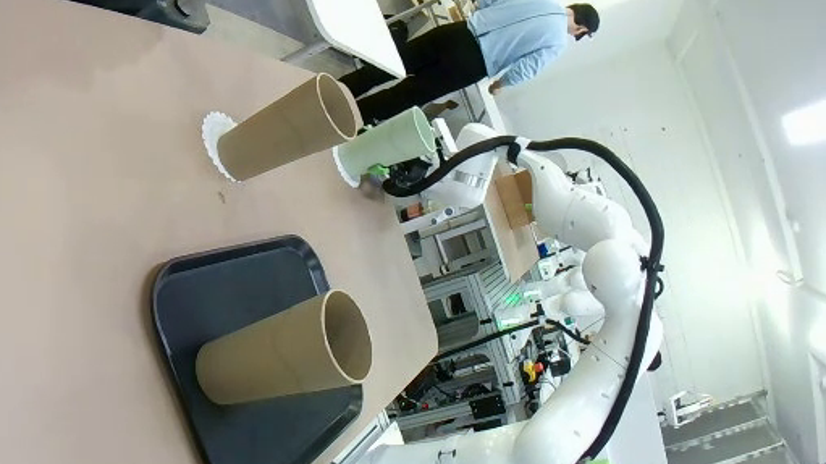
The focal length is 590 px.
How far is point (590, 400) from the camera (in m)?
0.929
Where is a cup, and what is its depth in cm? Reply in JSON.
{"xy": [306, 348], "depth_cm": 48.9}
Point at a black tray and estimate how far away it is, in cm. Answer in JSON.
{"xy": [259, 443], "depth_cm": 61.4}
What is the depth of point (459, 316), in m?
2.993
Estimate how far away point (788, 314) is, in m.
4.167
